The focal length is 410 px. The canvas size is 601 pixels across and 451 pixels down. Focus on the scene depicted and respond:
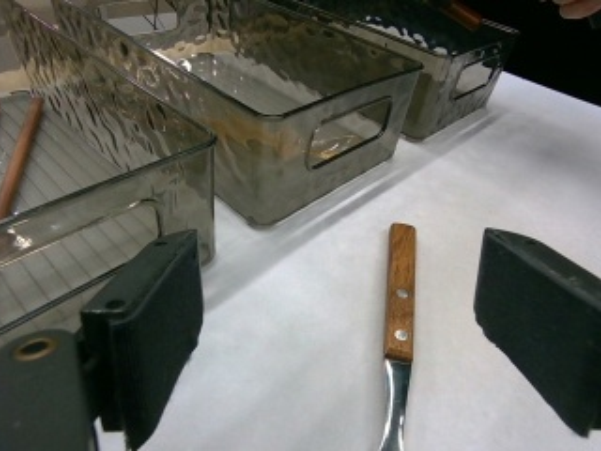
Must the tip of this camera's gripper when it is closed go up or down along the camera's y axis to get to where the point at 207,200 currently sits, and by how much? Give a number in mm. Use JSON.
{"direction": "up", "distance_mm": 20}

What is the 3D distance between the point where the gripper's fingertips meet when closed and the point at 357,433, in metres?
0.095

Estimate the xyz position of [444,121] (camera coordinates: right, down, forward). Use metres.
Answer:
(0.133, -0.096, 0.373)

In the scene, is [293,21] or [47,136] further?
[293,21]

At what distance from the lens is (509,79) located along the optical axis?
1.674 feet

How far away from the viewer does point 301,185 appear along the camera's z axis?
0.253 m

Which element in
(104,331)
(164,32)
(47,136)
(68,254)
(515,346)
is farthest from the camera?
(164,32)

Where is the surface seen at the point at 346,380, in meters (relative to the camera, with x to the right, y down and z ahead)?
(0.021, 0.070, 0.184)

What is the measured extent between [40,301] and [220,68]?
0.313 m

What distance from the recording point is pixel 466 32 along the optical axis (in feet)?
1.405

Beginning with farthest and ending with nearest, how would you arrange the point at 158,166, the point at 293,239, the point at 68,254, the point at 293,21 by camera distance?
the point at 293,21 > the point at 293,239 > the point at 68,254 > the point at 158,166

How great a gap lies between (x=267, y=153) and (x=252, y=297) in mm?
76

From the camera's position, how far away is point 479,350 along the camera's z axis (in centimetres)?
20.4

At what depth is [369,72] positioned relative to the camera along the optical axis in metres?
0.320

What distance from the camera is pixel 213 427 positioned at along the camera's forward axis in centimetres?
16.3

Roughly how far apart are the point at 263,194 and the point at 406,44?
0.611 ft

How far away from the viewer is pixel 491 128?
0.400m

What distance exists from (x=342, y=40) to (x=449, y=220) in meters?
0.167

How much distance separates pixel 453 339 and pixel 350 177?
0.137 m

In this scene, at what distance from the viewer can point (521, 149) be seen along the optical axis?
37.4 centimetres

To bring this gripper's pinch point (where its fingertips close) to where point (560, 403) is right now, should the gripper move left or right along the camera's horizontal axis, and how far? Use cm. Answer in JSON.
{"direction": "right", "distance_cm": 3.7}

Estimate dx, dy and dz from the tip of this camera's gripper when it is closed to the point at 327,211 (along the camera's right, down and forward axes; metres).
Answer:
(0.007, -0.017, 0.161)

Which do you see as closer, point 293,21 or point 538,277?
point 538,277

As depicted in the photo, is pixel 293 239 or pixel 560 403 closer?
pixel 560 403

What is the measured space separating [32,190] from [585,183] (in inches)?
16.48

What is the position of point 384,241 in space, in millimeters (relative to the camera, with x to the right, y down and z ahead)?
(53, 10, 258)

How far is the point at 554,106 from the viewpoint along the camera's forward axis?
1.520 ft
